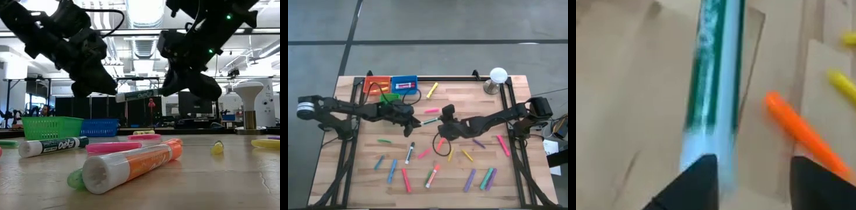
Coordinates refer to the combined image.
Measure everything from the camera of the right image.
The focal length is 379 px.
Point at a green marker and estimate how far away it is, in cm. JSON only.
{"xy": [715, 55], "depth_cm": 13.1}
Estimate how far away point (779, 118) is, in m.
0.264
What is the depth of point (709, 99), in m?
0.126
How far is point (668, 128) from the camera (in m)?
0.230
